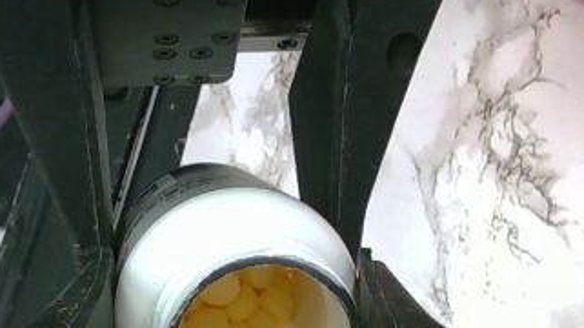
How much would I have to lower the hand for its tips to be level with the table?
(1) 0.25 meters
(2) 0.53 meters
1

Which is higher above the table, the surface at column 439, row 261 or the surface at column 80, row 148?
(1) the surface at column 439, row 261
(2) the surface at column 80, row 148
2

